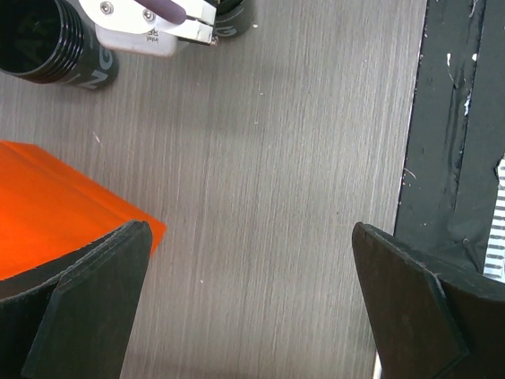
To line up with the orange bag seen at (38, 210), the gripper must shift left.
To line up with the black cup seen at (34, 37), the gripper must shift left.
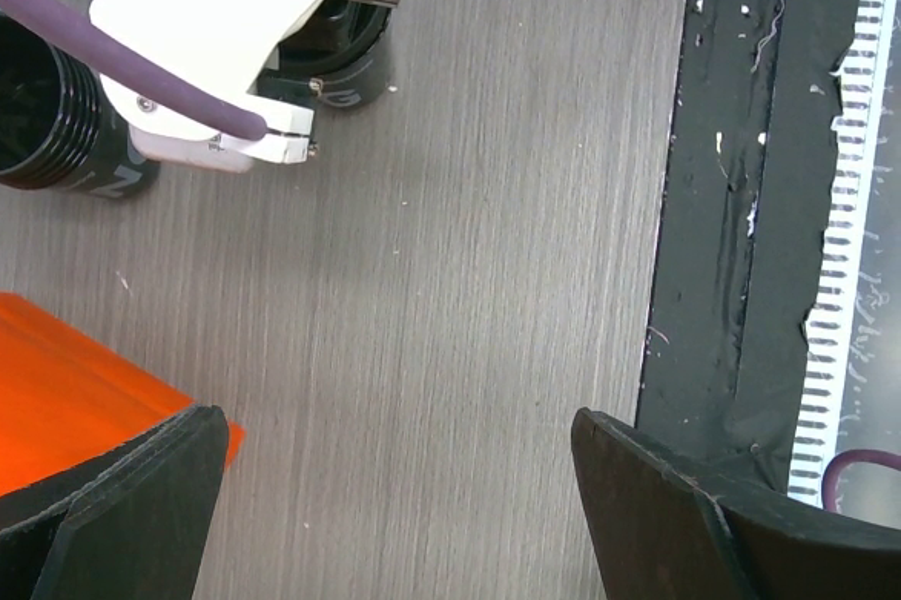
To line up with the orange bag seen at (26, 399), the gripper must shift left.
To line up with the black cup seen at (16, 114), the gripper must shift left.
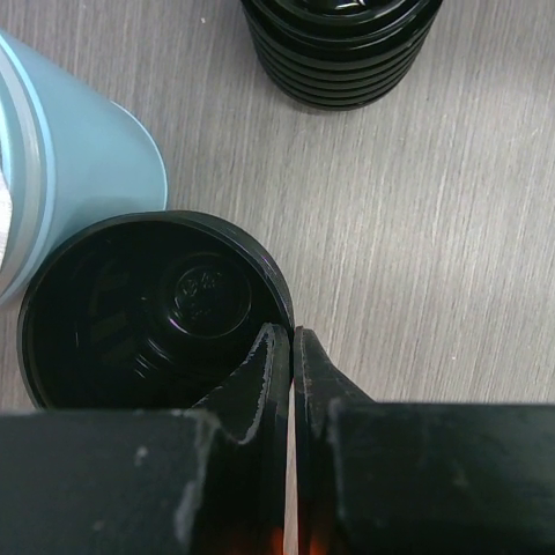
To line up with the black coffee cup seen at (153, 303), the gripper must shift left.
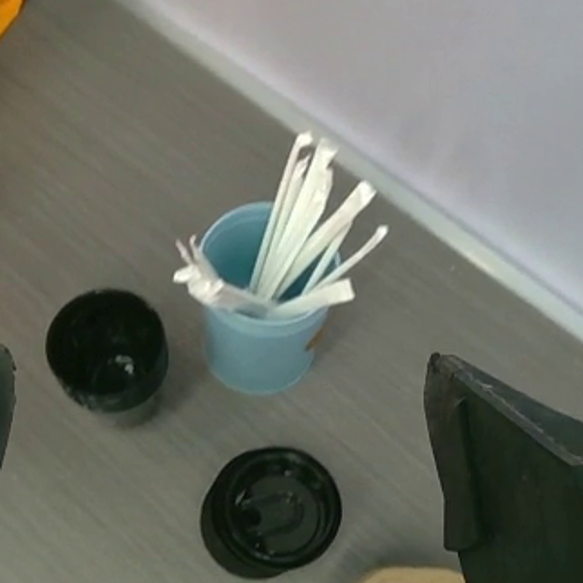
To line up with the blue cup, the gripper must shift right.
